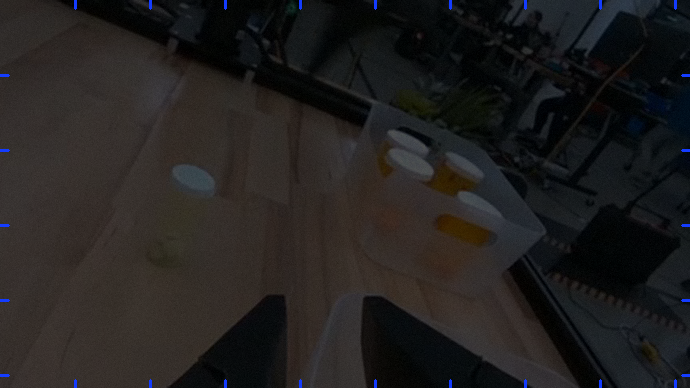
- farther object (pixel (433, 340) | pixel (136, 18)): pixel (136, 18)
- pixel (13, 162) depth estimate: 13.0 in
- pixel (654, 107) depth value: 162.6 in
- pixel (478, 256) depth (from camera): 17.9 in
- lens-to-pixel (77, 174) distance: 13.9 in
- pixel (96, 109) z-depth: 17.6 in
